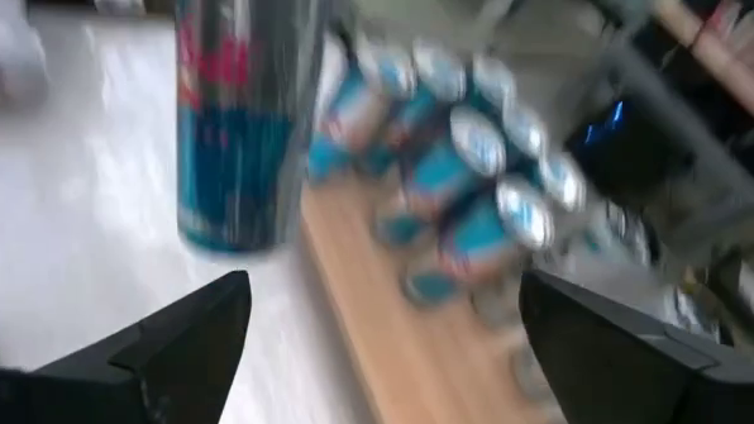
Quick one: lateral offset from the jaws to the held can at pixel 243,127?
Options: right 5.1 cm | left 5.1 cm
left 5.1 cm

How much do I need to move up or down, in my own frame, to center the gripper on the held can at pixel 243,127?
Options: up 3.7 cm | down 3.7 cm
up 3.7 cm

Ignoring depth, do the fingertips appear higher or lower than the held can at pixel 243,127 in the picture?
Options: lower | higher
lower

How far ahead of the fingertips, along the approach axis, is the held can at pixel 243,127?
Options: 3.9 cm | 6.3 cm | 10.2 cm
6.3 cm

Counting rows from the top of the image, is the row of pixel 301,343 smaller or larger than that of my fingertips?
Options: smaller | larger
larger

